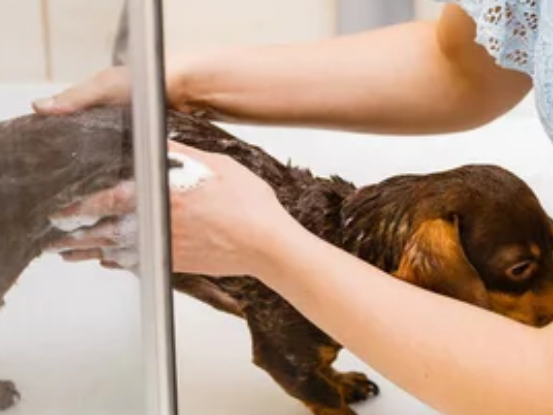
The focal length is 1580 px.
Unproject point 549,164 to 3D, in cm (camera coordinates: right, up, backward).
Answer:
(28, 4, -162)

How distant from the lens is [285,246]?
108 cm

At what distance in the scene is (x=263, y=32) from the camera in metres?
2.00

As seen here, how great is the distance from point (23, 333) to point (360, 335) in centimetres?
27

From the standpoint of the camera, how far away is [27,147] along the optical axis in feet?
2.95

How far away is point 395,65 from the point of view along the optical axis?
55.2 inches

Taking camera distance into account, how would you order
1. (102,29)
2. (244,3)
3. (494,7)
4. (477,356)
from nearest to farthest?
1. (102,29)
2. (477,356)
3. (494,7)
4. (244,3)

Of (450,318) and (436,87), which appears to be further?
(436,87)

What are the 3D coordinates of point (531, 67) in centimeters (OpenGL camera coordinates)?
(21, 11, -128)

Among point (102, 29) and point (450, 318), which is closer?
point (102, 29)

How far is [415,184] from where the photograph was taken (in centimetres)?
122

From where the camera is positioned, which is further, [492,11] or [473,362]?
[492,11]

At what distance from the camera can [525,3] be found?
125 cm

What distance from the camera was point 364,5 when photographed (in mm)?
1913

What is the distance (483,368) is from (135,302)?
27 cm

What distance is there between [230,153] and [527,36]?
26cm

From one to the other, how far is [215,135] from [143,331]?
371mm

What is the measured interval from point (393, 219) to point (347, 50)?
0.27 meters

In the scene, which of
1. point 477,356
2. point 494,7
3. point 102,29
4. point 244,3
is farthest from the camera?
point 244,3

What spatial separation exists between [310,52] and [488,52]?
6.4 inches

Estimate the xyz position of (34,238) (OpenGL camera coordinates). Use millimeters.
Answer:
(-137, -18, -904)

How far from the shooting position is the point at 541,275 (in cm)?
120

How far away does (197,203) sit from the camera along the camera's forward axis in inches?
41.9
